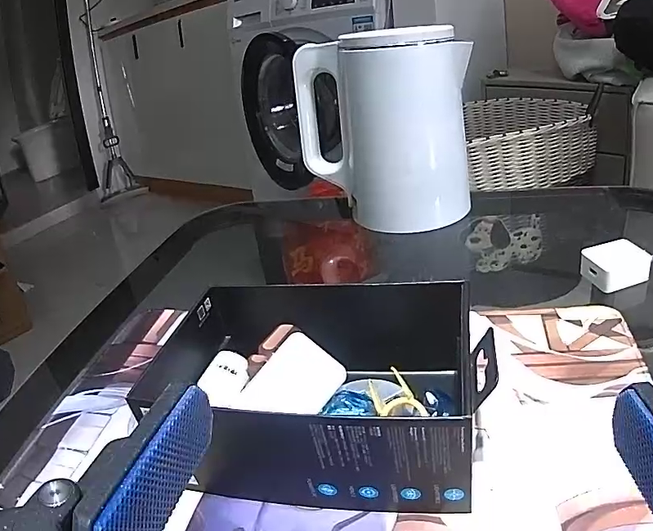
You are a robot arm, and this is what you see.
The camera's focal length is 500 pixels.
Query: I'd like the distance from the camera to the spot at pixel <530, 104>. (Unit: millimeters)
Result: The camera is 1200 mm from the spot at pixel <530, 104>.
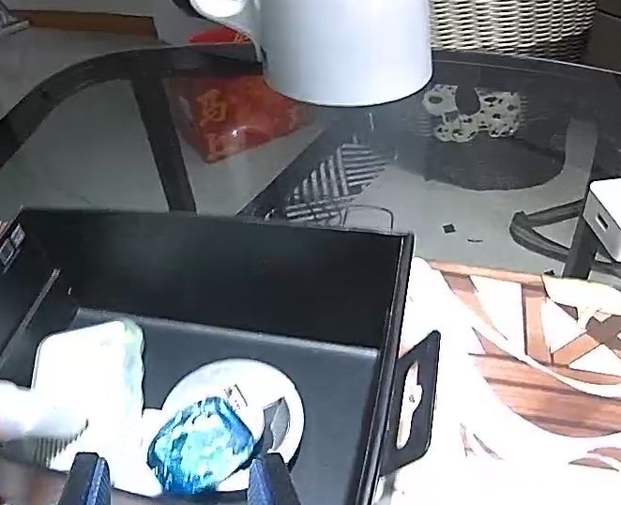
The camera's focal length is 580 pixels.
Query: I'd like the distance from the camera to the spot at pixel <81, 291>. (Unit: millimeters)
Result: The camera is 276 mm from the spot at pixel <81, 291>.
